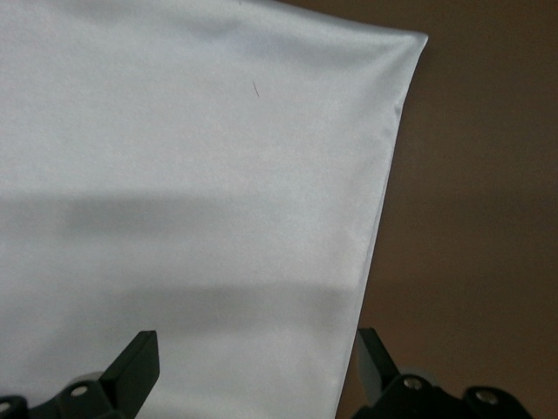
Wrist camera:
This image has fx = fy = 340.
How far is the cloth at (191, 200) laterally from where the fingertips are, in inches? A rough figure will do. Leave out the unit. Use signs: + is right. -2
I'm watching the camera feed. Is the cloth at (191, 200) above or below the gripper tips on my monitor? above
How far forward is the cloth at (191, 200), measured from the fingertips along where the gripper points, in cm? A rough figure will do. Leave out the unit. 9
